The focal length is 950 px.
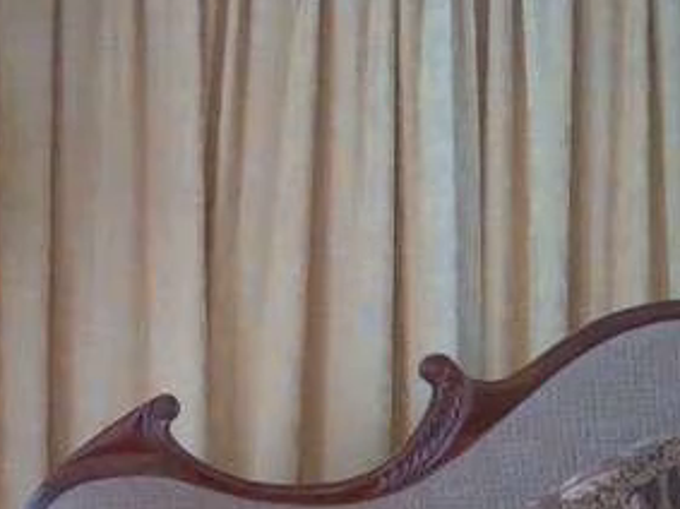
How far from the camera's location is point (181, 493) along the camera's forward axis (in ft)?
5.857

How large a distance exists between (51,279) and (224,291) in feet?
1.459

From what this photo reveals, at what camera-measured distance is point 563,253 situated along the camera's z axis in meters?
2.562

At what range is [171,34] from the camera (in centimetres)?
245.2

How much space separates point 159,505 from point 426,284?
0.990 meters

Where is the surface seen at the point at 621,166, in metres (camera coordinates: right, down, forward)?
(0.712, -0.214, 2.621)

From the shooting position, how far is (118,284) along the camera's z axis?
7.849 feet

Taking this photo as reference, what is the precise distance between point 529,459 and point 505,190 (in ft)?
2.901

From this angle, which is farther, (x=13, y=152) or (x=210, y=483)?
(x=13, y=152)

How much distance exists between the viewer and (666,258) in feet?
8.593

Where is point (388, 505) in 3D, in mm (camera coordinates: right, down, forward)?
(96, 493, 1846)

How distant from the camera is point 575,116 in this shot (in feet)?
8.574

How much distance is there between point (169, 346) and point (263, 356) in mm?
242

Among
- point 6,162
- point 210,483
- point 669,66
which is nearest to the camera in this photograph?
point 210,483

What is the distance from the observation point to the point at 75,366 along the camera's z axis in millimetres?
2358

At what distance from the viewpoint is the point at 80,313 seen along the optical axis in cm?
237.0

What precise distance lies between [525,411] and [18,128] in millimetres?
1415

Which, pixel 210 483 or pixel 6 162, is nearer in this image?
pixel 210 483

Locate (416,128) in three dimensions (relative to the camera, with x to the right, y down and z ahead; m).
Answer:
(0.185, -0.310, 2.510)

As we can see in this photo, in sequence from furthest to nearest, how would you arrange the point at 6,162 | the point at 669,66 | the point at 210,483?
1. the point at 669,66
2. the point at 6,162
3. the point at 210,483

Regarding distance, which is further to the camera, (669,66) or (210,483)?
(669,66)

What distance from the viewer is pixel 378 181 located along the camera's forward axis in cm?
248.5

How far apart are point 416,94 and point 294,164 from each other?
0.352 metres
